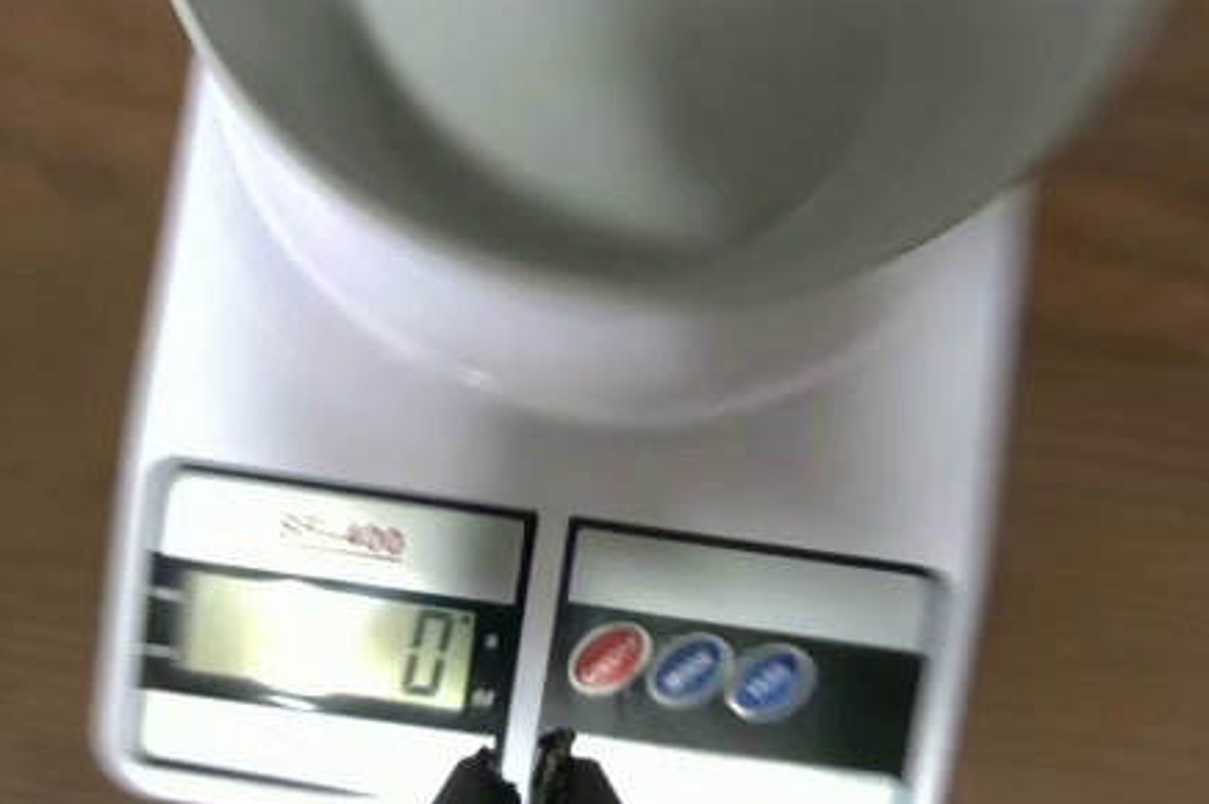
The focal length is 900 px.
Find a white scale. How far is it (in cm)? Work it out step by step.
Position in the image: (433, 572)
Opposite edges: (129, 434), (986, 556)
Apparent size = sqrt((986 - 129)**2 + (556 - 434)**2) = 866 px
True size ~ 15.5 cm
Distance = focal length * true size / apparent size = 900 * 15.5 / 866 = 16.1 cm
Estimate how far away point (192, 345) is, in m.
0.160
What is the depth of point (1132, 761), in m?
0.178
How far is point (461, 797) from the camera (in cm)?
8.2
